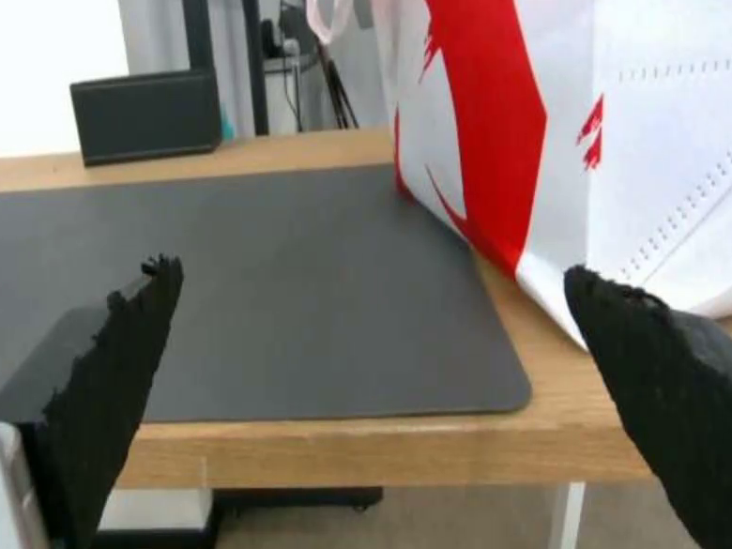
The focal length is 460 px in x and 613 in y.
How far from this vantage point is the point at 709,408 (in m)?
0.083

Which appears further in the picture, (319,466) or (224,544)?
(224,544)

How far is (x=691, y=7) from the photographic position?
0.674 ft

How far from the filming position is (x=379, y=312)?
0.258 m

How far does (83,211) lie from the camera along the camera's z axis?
459 mm

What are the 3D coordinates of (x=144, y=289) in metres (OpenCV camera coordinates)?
(-0.052, 0.003, 0.103)

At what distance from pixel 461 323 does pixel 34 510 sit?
0.204 metres

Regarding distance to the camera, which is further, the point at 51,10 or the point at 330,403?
the point at 51,10

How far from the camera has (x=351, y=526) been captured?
1.182m

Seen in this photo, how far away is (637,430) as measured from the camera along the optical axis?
100mm

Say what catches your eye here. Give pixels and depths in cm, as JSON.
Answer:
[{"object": "black box", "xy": [147, 115], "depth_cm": 67.7}, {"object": "bag", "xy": [680, 124], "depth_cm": 21.5}]

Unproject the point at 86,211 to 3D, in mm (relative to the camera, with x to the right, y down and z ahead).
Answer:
(-295, -50, 458)

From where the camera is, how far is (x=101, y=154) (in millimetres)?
683

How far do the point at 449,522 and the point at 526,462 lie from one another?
3.600 feet

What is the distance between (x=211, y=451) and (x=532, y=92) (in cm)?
18.5

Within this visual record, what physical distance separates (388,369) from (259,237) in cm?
18.4

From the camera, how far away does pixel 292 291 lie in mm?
281

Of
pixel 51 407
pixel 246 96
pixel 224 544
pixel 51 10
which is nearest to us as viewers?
pixel 51 407
